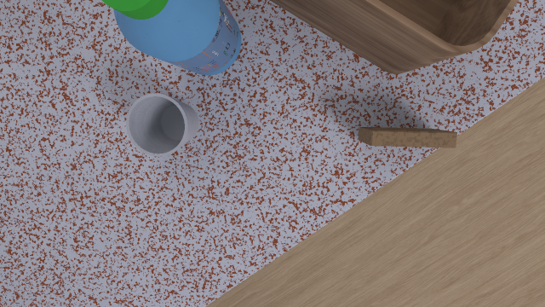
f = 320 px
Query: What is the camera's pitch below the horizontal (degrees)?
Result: 81°
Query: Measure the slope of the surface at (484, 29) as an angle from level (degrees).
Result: 89°
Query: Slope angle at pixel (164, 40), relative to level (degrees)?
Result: 60°
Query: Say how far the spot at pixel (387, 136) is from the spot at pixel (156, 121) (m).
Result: 0.184 m
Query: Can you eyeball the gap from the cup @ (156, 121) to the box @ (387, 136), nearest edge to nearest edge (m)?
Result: 0.131 m
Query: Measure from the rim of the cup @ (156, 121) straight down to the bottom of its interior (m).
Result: 0.044 m
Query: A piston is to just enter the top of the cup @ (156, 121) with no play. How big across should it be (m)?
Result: 0.041 m
